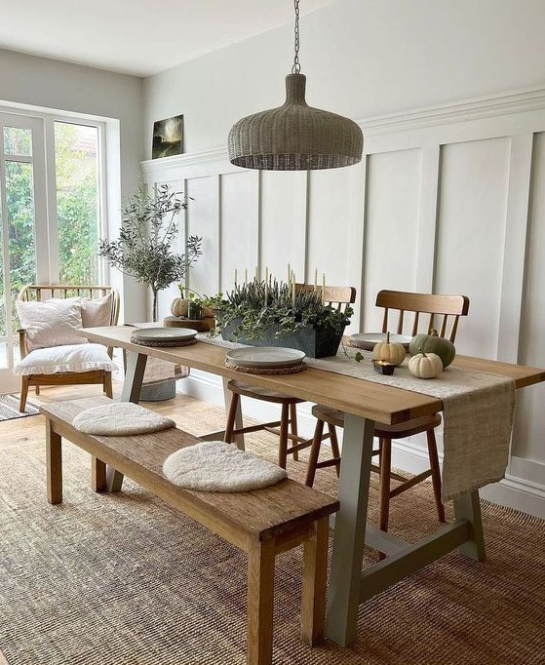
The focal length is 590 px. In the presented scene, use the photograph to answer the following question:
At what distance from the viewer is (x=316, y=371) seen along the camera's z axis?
196 centimetres

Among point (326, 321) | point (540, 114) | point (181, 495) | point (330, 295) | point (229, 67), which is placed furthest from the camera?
point (229, 67)

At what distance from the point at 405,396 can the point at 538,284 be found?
1280 millimetres

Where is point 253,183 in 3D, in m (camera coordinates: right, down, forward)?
(-0.13, -0.99, 3.90)

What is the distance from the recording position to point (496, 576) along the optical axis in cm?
213

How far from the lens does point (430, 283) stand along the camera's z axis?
2955 millimetres

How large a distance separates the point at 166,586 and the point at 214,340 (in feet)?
3.17

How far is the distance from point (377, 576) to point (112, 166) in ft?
13.5

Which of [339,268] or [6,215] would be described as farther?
[6,215]

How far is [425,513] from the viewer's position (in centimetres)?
263

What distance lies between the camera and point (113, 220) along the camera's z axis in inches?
197

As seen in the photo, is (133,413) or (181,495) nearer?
(181,495)

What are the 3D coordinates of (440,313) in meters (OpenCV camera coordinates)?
(0.70, -0.08, 2.46)

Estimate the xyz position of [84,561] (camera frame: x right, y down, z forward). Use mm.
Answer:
(-702, 853, 2184)

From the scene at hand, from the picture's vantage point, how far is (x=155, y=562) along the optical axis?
7.16ft

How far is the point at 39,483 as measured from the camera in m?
2.89

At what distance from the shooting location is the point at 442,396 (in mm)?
1644

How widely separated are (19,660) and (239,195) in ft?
10.1

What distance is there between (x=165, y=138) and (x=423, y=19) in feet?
7.76

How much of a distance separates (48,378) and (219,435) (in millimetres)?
1548

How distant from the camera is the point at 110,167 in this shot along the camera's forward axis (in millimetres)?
4930

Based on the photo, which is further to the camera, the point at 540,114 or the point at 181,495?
the point at 540,114

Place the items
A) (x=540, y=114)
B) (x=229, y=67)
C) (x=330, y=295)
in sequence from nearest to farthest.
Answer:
(x=540, y=114) < (x=330, y=295) < (x=229, y=67)
